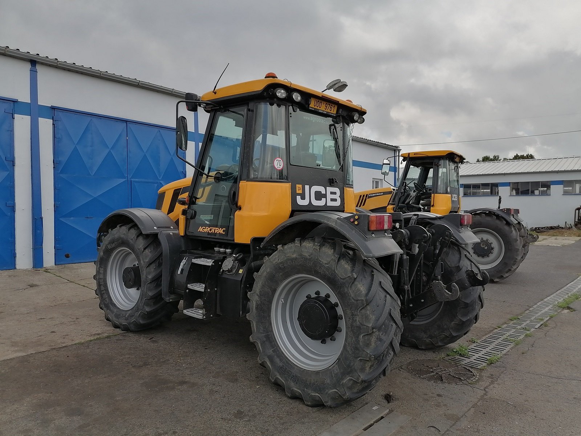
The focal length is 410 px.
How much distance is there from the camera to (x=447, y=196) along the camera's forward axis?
8977 mm

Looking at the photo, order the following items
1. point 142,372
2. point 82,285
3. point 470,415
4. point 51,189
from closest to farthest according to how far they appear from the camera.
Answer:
point 470,415 → point 142,372 → point 82,285 → point 51,189

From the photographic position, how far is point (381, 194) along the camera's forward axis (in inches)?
391

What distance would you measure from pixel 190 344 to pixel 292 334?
4.99 ft

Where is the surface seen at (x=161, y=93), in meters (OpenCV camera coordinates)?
(-3.40, -3.28, 10.90)

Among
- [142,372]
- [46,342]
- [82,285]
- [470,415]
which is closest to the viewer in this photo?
[470,415]

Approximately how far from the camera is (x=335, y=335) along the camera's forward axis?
326 cm

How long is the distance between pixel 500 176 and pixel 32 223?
89.5ft

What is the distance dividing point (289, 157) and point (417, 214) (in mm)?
1569

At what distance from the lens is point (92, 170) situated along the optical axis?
962 cm

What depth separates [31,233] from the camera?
8.71 m

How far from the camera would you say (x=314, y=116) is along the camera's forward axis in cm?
409

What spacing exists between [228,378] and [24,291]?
5118 millimetres

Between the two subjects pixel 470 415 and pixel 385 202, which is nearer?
pixel 470 415

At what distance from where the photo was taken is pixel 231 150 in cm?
410

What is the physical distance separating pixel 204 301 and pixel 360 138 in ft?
51.2

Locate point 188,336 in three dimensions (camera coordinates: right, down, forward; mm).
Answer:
(-1166, 1353, 4723)

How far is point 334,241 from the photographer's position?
3.21 m

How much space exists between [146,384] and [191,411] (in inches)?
25.6

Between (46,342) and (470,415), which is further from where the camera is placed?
(46,342)

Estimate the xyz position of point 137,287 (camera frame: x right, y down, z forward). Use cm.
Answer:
(-179, 81, 482)

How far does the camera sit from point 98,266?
17.1ft

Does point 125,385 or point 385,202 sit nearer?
point 125,385
